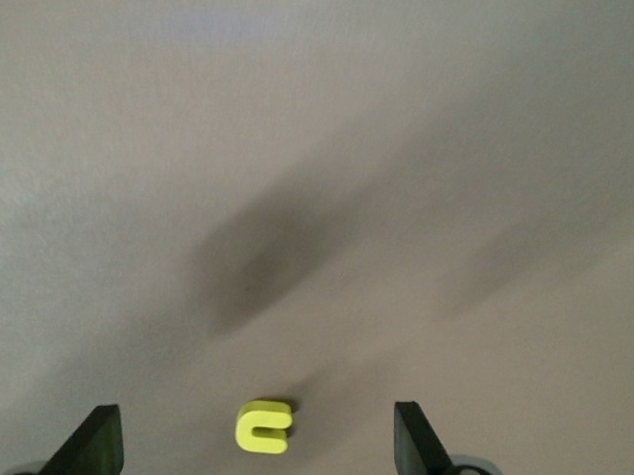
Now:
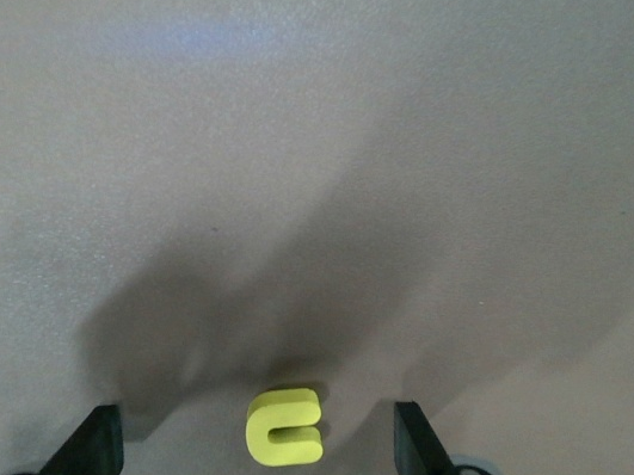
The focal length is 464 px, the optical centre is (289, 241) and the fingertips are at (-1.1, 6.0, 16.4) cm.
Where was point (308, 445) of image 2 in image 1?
[277, 442]
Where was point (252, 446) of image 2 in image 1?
[239, 438]
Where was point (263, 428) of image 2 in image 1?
[249, 425]
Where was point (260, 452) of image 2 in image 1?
[244, 441]
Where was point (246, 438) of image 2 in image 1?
[236, 430]
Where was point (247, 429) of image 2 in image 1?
[238, 426]
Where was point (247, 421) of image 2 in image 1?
[238, 421]
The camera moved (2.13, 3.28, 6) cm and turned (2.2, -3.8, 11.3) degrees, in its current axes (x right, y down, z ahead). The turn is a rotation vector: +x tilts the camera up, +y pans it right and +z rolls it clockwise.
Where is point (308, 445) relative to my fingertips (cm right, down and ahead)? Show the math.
Match in image 1: (277, 442)
Lens distortion: small
Without the rotation = (277, 442) rotated by (-2.2, 3.8, -11.3) degrees = (350, 459)
Disparity in x = 350 - 308 = 42 px
Pixels from centre = 350 - 289 = 61 px
Depth = (focal length * move right - pixels from centre * move ahead) / disparity = (464 * 2.13 - 61 * 6) / 42 = (988.32 - 366) / 42 = 622.32 / 42 = 14.8 cm
Right of the camera = (x - centre x) * depth / focal length = (308 - 289) * 14.8 / 464 = 0.6 cm
Down from the camera = (y - centre y) * depth / focal length = (445 - 241) * 14.8 / 464 = 6.5 cm
Offset = (right, down, depth) - fingertips = (0.6, 6.5, 14.8) - (-1.1, 6.0, 16.4) = (1.7, 0.5, -1.6) cm
Between the fingers? yes
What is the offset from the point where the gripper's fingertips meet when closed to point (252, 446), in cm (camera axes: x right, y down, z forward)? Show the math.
Match in image 1: (239, 438)
Lens distortion: small
Without the rotation = (239, 438) rotated by (-2.2, 3.8, -11.3) degrees = (311, 462)
Disparity in x = 311 - 252 = 59 px
Pixels from centre = 311 - 289 = 22 px
Depth = (focal length * move right - pixels from centre * move ahead) / disparity = (464 * 2.13 - 22 * 6) / 59 = (988.32 - 132) / 59 = 856.32 / 59 = 14.5 cm
Right of the camera = (x - centre x) * depth / focal length = (252 - 289) * 14.5 / 464 = -1.2 cm
Down from the camera = (y - centre y) * depth / focal length = (446 - 241) * 14.5 / 464 = 6.4 cm
Offset = (right, down, depth) - fingertips = (-1.2, 6.4, 14.5) - (-1.1, 6.0, 16.4) = (-0.1, 0.4, -1.9) cm
Between the fingers? yes
